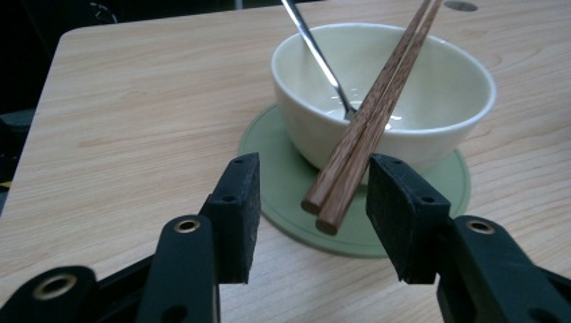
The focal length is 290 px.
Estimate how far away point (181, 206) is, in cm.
17.7
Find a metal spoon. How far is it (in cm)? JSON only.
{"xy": [298, 19], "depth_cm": 18.9}
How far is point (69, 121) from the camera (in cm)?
23.1
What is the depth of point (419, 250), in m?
0.073
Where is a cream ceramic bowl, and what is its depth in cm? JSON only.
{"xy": [446, 98], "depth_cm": 18.4}
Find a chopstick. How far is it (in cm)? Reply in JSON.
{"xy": [381, 97], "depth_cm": 12.2}
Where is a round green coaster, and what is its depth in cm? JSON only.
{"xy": [288, 174], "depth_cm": 19.2}
